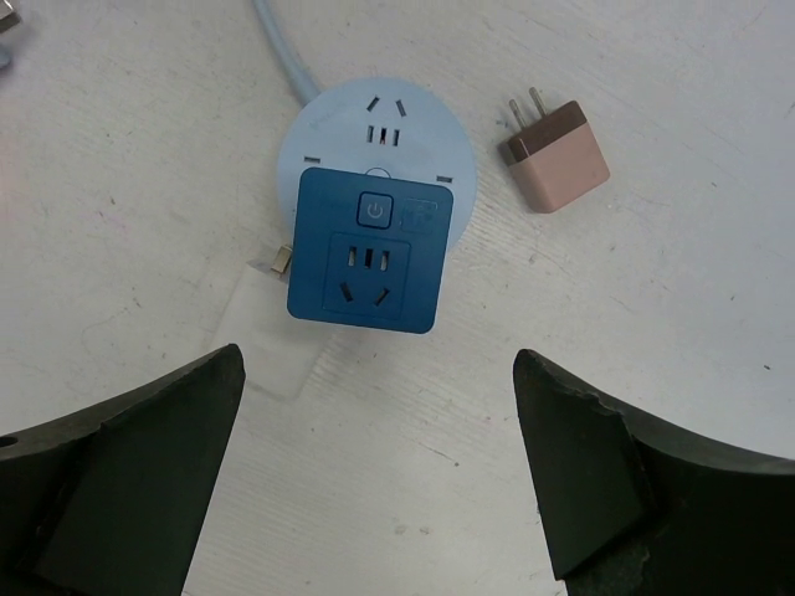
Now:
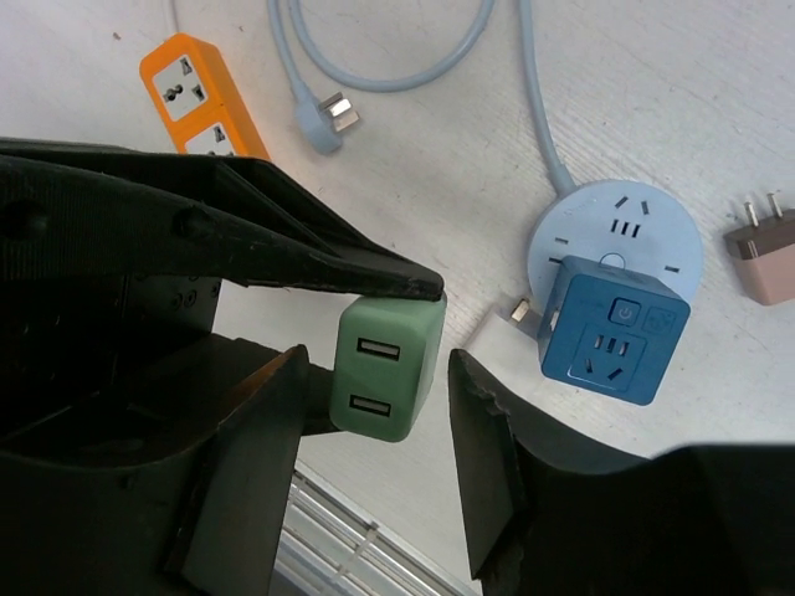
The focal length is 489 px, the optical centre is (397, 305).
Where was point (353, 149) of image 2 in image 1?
[33, 75]
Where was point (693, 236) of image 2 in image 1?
[460, 138]
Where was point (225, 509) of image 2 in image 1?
on the gripper
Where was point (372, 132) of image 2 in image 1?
[55, 49]
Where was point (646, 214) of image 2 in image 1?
[404, 115]
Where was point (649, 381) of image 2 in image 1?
[423, 299]
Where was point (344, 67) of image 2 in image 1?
out of view
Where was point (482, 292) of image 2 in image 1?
[239, 248]
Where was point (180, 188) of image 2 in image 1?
moved
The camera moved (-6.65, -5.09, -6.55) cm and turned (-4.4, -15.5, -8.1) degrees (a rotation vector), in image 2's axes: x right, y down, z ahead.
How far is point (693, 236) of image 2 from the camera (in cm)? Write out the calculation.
Same point in image 1: (460, 138)
Lens distortion: small
Without the rotation = (460, 138) rotated by (4.4, 15.5, 8.1) degrees = (637, 100)
Parallax in y = 100 - 236 = -136 px
Pixels from centre = 100 - 305 = -205 px
Depth = (focal length * move down - pixels from centre * move ahead) / parallax = (489 * (-5.09) - (-205) * (-6.55)) / (-136) = (-2489.01 - 1342.75) / (-136) = -3831.76 / (-136) = 28.2 cm
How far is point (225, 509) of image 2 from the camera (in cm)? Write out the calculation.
Same point in image 1: it moves with the camera, so can't triangulate
Depth ~ 8.0 cm
